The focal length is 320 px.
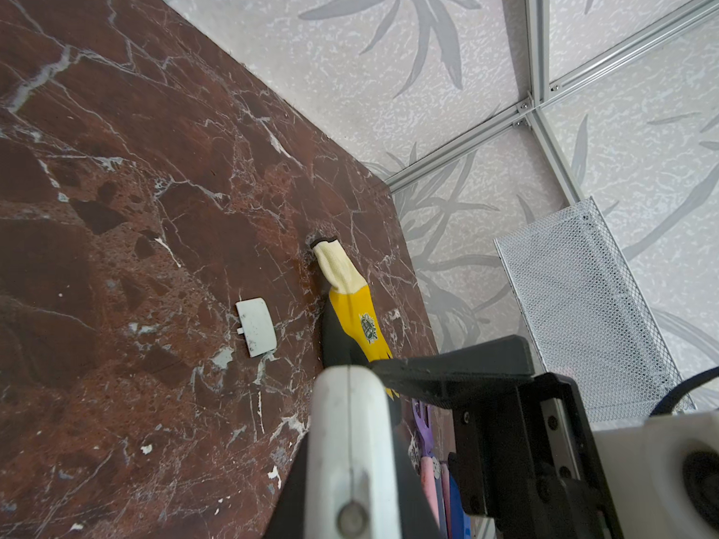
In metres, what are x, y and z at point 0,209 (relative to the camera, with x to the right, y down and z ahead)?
(-0.201, -0.032, 0.179)

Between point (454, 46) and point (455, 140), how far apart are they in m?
0.260

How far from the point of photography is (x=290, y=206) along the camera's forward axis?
42.6 centimetres

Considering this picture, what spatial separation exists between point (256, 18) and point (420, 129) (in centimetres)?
41.9

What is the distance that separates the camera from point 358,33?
1.610 ft

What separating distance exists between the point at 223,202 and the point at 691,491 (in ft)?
1.155

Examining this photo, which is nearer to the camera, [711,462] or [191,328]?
[711,462]

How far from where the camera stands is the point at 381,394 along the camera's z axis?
0.219 feet

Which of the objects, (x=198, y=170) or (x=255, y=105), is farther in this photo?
(x=255, y=105)

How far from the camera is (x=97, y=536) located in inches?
6.56

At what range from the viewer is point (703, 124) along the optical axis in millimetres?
592

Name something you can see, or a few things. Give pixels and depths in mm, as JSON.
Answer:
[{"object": "small pale grey battery cover", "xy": [256, 326], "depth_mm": 299}]

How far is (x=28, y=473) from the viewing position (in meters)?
0.154

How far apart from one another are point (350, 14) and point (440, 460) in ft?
2.183

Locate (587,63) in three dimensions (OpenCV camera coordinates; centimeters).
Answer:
(47.7, -40.3, 66.9)

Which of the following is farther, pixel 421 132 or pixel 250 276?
pixel 421 132

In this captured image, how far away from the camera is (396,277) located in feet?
2.169

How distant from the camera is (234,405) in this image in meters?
0.258
